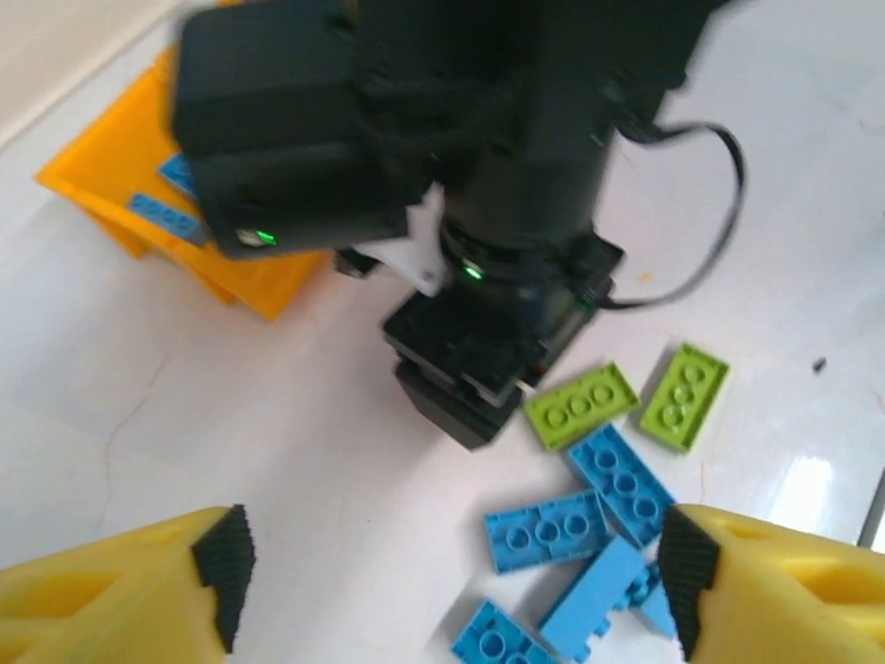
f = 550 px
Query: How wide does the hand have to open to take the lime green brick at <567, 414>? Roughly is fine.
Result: 3 centimetres
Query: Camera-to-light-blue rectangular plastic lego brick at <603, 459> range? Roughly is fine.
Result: 31 centimetres
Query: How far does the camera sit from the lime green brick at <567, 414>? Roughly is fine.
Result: 33 centimetres
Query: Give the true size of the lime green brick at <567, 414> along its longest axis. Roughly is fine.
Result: 6 centimetres
